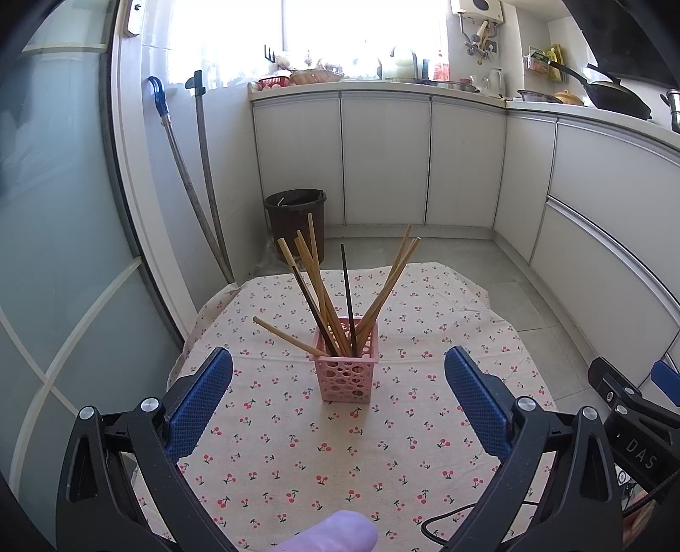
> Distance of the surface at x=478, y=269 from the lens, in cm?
107.8 cm
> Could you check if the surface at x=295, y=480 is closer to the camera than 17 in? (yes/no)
yes
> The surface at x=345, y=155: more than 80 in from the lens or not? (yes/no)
no
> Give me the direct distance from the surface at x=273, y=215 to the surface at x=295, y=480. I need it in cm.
93.2 cm
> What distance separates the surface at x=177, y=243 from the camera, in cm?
57.5 cm
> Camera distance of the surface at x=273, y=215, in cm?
100.3 cm
